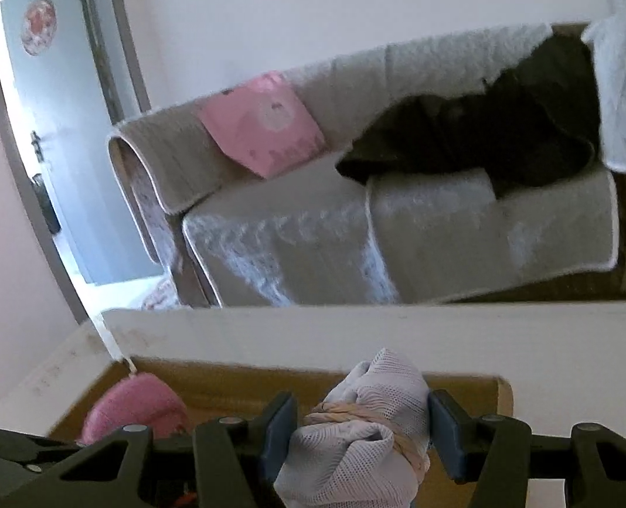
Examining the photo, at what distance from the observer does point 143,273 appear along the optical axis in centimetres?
223.5

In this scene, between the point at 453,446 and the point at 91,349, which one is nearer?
the point at 453,446

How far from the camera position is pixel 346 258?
43.18 inches

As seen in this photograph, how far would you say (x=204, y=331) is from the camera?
1.530ft

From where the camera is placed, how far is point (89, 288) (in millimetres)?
2389

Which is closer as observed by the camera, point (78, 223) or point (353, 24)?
point (353, 24)

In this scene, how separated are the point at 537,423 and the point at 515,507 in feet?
0.72

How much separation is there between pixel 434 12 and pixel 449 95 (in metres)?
0.35

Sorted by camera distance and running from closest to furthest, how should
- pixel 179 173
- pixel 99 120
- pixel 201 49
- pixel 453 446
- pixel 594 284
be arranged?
pixel 453 446 < pixel 594 284 < pixel 179 173 < pixel 201 49 < pixel 99 120

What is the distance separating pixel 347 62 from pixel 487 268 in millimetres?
938

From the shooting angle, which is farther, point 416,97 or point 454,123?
point 416,97

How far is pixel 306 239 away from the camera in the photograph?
1.12m

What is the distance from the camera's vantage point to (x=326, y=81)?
1.50 m

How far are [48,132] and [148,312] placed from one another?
2072mm

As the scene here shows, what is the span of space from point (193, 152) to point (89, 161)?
1.03 metres

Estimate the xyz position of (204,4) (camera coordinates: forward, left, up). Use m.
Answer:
(1.629, 0.495, 1.085)

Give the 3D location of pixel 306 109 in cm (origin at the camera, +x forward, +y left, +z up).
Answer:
(154.5, 3.1, 53.3)

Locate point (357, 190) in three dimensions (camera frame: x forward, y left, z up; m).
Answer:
(1.094, -0.110, 0.161)

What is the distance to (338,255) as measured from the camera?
3.611 feet

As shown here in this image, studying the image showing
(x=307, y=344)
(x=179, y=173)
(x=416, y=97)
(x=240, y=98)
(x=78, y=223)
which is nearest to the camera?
(x=307, y=344)

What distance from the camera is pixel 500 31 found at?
4.014 feet

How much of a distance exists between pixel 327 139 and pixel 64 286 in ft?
3.67

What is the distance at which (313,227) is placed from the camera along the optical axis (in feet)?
3.61
